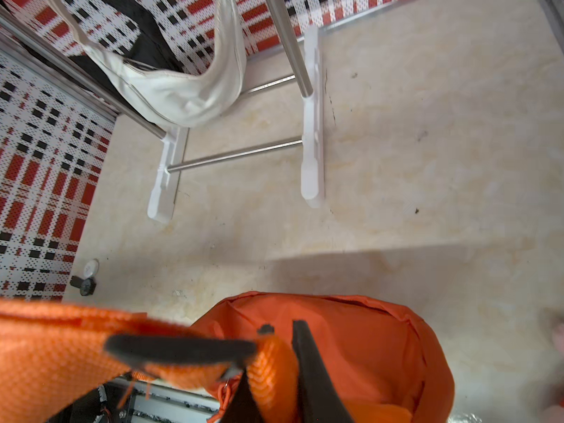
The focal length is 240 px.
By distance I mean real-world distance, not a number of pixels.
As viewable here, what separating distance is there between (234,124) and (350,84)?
0.931 ft

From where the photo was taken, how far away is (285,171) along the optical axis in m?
0.490

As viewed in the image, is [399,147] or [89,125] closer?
[399,147]

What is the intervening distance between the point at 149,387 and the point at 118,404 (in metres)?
0.097

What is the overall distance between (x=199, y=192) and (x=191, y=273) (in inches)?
6.92

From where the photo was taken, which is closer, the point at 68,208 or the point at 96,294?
the point at 96,294

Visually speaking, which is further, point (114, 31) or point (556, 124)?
point (114, 31)

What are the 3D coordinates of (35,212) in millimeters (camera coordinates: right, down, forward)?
(-704, 1, 673)

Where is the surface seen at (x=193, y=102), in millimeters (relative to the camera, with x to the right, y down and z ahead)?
(-154, -178, 412)

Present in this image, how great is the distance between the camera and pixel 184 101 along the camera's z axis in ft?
1.330

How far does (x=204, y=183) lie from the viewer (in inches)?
22.51

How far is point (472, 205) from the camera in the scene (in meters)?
0.347

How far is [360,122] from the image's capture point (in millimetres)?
456

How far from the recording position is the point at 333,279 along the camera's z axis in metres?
0.392

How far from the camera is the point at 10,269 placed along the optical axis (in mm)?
615

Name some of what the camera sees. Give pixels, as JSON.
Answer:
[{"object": "black buckle", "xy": [178, 347]}]

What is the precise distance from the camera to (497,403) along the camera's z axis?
27.9 cm

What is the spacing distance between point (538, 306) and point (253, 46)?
77.3 centimetres
